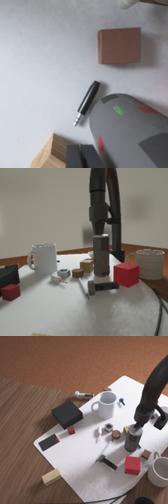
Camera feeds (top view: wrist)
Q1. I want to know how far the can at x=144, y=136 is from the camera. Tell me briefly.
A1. The can at x=144, y=136 sits about 0.085 m away.

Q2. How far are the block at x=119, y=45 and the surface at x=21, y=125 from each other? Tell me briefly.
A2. Roughly 0.114 m.

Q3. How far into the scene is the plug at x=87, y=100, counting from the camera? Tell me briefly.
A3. Its depth is about 0.160 m.

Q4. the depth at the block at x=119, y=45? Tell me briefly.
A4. I'd estimate 0.149 m.

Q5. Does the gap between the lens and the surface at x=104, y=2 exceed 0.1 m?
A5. Yes.

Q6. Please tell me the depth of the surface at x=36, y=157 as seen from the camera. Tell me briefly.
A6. Close to 0.163 m.

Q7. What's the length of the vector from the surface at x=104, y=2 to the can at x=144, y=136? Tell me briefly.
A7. Best guess: 0.118 m.

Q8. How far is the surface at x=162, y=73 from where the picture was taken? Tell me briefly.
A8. 0.172 m.

